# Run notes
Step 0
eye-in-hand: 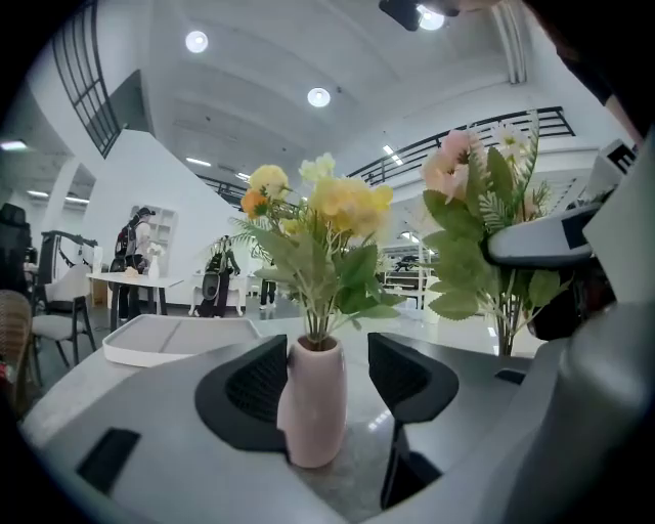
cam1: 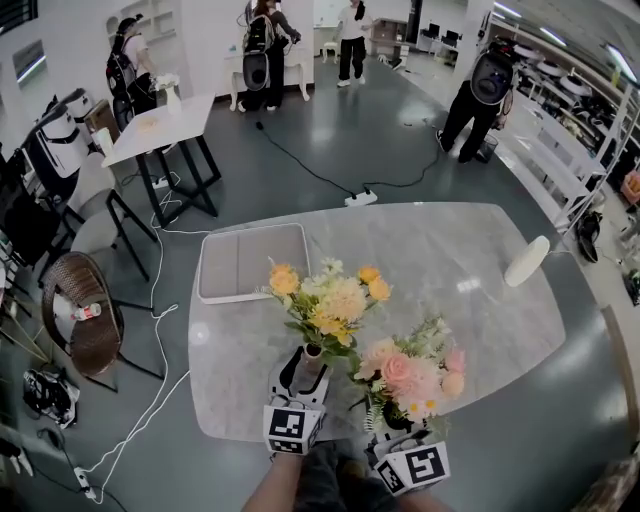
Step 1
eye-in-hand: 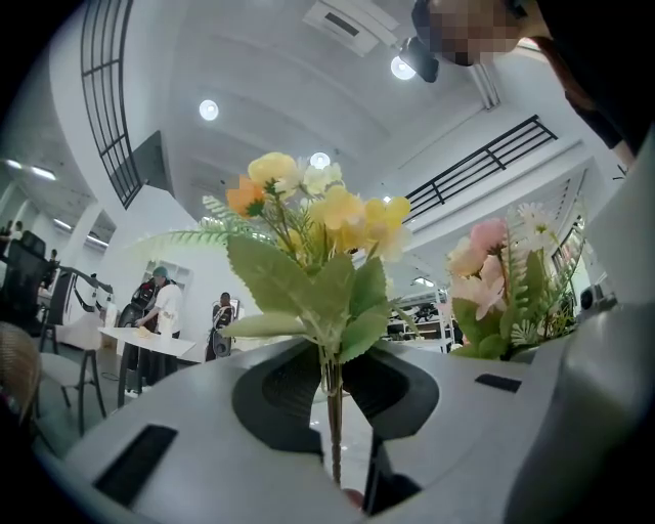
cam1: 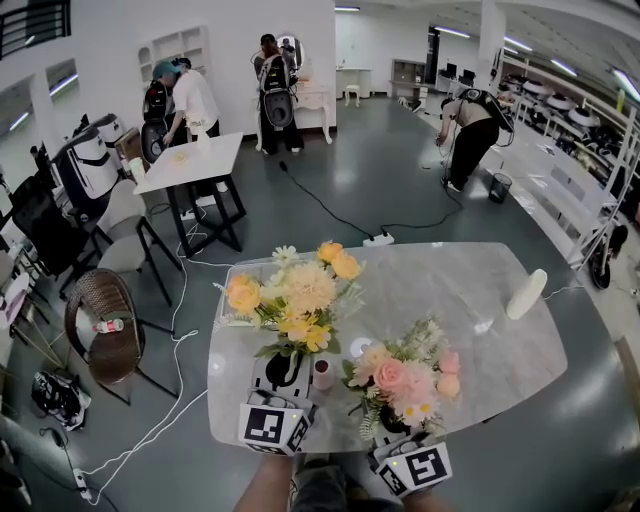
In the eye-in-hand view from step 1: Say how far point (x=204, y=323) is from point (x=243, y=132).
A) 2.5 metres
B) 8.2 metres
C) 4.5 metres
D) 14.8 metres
C)
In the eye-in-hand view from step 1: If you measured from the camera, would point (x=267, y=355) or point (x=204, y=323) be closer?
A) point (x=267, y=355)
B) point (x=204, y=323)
A)
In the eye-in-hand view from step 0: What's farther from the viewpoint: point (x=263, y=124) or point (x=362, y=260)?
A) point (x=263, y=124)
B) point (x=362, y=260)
A)
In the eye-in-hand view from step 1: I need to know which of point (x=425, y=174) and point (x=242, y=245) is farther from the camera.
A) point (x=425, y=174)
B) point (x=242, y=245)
A)
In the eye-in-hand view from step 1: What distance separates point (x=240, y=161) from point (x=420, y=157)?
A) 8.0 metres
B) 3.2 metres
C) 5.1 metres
C)
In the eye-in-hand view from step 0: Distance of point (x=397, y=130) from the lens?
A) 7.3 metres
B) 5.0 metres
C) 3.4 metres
C)
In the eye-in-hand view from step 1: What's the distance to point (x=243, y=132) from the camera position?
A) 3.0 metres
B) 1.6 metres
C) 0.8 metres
A)
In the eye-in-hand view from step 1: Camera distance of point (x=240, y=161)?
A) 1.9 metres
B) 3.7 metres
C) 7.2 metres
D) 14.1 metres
B)
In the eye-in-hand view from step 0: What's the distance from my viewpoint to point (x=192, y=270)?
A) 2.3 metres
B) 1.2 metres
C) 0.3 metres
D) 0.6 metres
A)
